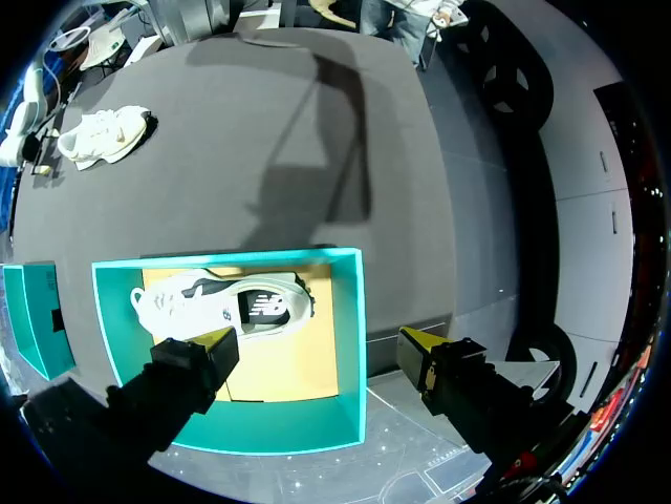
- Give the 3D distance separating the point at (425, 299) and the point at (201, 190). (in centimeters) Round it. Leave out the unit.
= 48
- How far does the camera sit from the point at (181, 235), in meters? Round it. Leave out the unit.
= 0.33
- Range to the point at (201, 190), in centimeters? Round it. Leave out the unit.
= 34
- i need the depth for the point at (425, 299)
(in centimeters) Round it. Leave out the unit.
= 42
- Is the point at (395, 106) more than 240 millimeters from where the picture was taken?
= yes
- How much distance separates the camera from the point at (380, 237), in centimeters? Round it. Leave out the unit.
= 40
